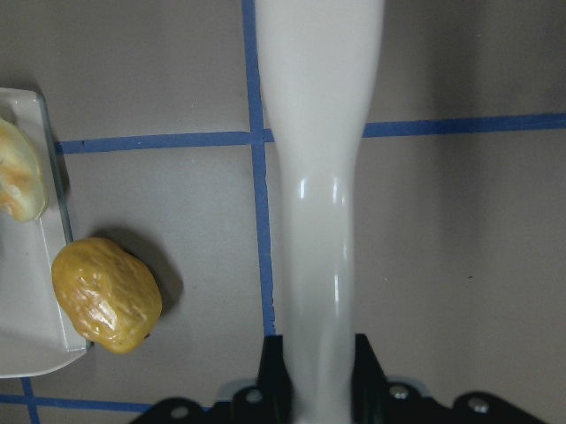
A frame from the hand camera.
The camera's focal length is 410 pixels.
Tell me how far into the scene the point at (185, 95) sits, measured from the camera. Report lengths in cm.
29.7 cm

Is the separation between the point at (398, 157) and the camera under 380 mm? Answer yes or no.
Yes

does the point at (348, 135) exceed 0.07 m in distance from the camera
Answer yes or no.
Yes

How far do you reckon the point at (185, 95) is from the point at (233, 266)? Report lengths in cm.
13.4 cm

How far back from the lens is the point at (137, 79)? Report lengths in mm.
299 mm

